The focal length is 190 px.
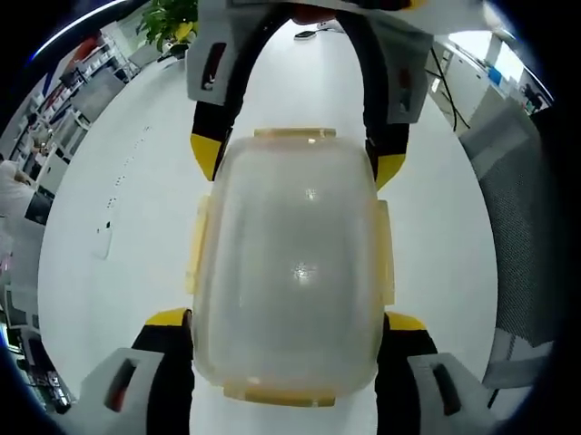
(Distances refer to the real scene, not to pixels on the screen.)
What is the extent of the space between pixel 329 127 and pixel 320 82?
0.435ft

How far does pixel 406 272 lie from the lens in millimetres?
155

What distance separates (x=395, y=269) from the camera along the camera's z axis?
0.16 m

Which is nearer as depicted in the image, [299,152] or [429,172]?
[299,152]

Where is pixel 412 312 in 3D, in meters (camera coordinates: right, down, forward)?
(0.119, 0.084, 0.141)

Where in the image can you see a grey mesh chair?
(531, 235)

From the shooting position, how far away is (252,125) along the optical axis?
0.23 m

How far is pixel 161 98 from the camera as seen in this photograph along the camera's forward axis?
12.61 inches

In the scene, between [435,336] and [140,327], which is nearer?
[435,336]

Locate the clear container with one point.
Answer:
(290, 273)

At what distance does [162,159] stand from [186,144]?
43 mm

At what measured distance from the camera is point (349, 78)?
10.85 inches

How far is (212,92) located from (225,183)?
0.243ft

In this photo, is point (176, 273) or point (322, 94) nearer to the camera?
point (176, 273)

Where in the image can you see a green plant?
[169,18]

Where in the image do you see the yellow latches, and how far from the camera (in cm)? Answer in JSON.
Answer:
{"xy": [294, 134], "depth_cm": 14.5}

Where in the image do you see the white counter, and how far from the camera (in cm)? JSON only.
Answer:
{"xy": [128, 217], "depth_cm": 20.1}

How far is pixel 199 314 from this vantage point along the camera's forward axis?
0.342ft

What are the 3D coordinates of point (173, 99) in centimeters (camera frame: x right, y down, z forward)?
(-25.2, -27.7, 30.2)

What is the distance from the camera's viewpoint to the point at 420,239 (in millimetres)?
165

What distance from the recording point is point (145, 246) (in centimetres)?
18.4

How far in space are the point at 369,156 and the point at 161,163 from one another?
0.886 feet
